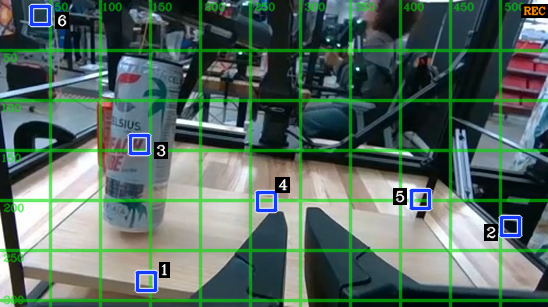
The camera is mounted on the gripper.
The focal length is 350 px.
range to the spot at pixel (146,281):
27 cm
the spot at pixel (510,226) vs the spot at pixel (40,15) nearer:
the spot at pixel (510,226)
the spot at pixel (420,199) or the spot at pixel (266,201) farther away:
the spot at pixel (420,199)
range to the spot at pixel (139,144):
29 cm
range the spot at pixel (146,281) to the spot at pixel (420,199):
53 cm
